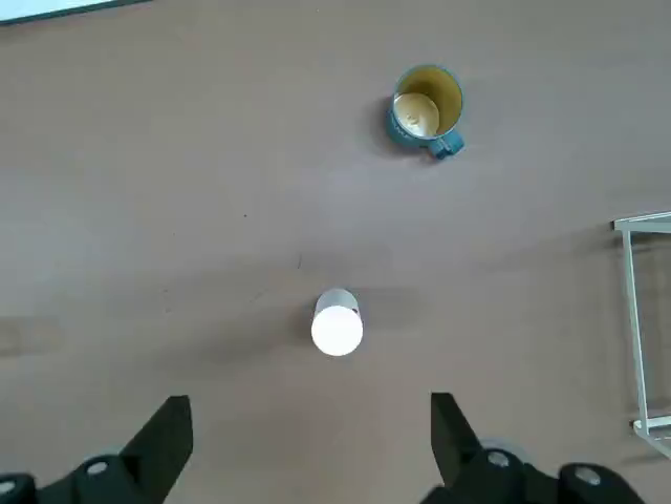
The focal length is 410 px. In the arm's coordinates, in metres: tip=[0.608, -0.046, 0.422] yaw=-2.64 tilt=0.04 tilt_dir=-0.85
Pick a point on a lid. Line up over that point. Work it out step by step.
Lid: pixel (336, 322)
Spot straight below the gripper: (334, 271)
Gap right in the picture: about 0.004 m
Gap up in the picture: about -0.041 m
Picture right, in the arm's axes = (cos(yaw), sin(yaw)) = (cos(-2.64), sin(-2.64)) = (-0.877, -0.481)
Picture up, in the arm's axes = (-sin(yaw), cos(yaw)) = (0.481, -0.877)
Move = gap right * picture right + gap up * picture up = 0.004 * (-0.877, -0.481) + (-0.041) * (0.481, -0.877) = (-0.023, 0.034) m
Target = tip + move = (0.608, -0.046) + (-0.023, 0.034) = (0.585, -0.012) m
Distance to move = sqrt((-0.023)^2 + 0.034^2) = 0.041 m
Lined up before moving (within 0.02 m)? 0.041 >= 0.02, so no
